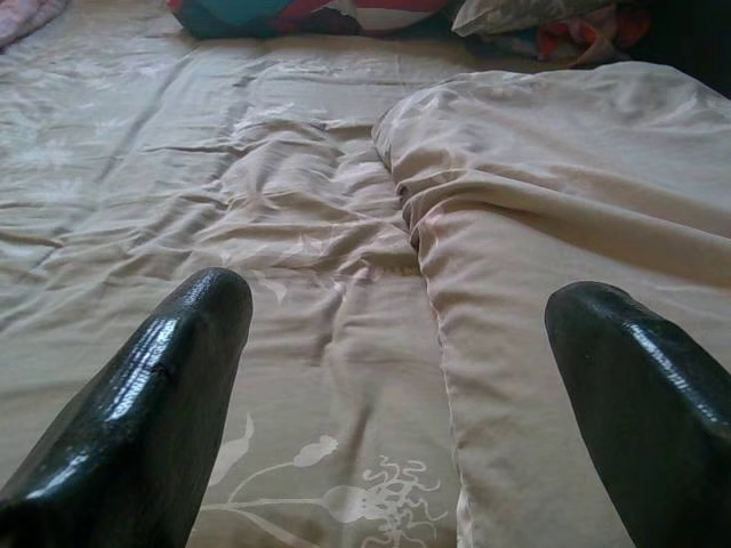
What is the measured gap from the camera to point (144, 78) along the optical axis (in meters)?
0.788

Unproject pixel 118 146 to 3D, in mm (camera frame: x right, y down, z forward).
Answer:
(-331, -170, 607)

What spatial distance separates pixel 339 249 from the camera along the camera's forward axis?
450 millimetres

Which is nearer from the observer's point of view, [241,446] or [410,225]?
[241,446]

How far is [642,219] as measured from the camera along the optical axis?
295mm

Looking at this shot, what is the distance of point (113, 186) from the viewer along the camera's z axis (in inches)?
20.95

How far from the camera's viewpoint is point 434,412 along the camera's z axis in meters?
0.316

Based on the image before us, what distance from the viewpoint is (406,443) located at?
301 millimetres

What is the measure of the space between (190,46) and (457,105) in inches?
26.43

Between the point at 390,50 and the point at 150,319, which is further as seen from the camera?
the point at 390,50

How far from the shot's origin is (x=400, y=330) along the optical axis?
376 mm

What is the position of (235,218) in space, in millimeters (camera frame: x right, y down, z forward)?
(-139, -59, 488)

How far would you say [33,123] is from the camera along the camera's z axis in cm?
64.6

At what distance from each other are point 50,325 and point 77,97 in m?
0.523

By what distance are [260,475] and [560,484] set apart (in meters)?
0.173

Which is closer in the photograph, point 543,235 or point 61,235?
point 543,235

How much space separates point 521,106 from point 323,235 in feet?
0.840

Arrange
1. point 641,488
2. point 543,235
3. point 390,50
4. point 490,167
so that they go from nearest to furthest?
point 641,488
point 543,235
point 490,167
point 390,50

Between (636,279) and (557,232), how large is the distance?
0.059 m

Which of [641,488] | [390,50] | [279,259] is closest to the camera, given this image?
[641,488]

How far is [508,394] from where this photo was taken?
240mm

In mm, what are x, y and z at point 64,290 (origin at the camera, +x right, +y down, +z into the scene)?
(-263, 14, 397)

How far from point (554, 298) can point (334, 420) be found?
240 mm
